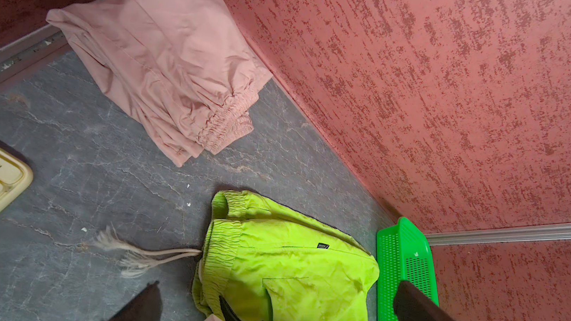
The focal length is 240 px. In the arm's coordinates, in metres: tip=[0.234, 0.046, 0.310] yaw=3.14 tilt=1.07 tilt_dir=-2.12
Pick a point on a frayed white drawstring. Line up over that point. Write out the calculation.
Frayed white drawstring: at (137, 262)
Spot straight below the gripper: (109, 275)
Error right in the picture ≈ 0.029 m
Error up in the picture ≈ 0.015 m
Picture right, in the arm's axes = (cos(yaw), sin(yaw)) = (cos(3.14), sin(3.14)) = (-1.000, 0.002)
Picture up, in the arm's axes = (-sin(yaw), cos(yaw)) = (-0.002, -1.000)
Move = error right × picture right + error up × picture up = 0.029 × (-1.000, 0.002) + 0.015 × (-0.002, -1.000) = (-0.029, -0.015) m
New position = tip + move = (0.234, 0.046) + (-0.029, -0.015) = (0.205, 0.031) m
Length of the move = √((-0.029)² + (-0.015)²) = 0.033 m
Lined up before the move (within 0.02 m)? 0.033 ≥ 0.02, so no
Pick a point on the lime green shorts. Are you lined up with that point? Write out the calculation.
Lime green shorts: at (293, 275)
Spot straight below the gripper: (109, 275)
Error right in the picture ≈ 0.321 m
Error up in the picture ≈ -0.009 m
Picture right, in the arm's axes = (cos(yaw), sin(yaw)) = (cos(3.14), sin(3.14)) = (-1.000, 0.002)
Picture up, in the arm's axes = (-sin(yaw), cos(yaw)) = (-0.002, -1.000)
Move = error right × picture right + error up × picture up = 0.321 × (-1.000, 0.002) + (-0.009) × (-0.002, -1.000) = (-0.321, 0.010) m
New position = tip + move = (0.234, 0.046) + (-0.321, 0.010) = (-0.087, 0.056) m
Length of the move = √((-0.321)² + 0.010²) = 0.321 m
Lined up (within 0.02 m)? 0.321 ≥ 0.02, so no
